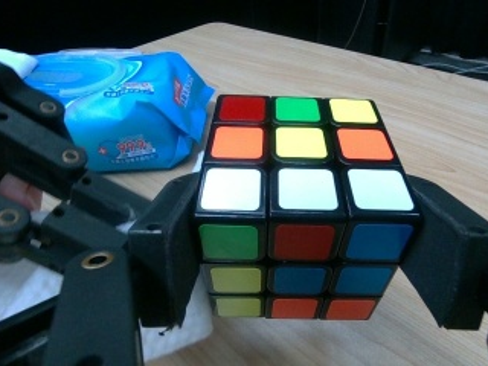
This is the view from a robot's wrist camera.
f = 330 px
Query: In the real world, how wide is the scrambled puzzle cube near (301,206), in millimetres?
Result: around 52 mm
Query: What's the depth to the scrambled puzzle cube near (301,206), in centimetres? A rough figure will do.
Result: around 7 cm
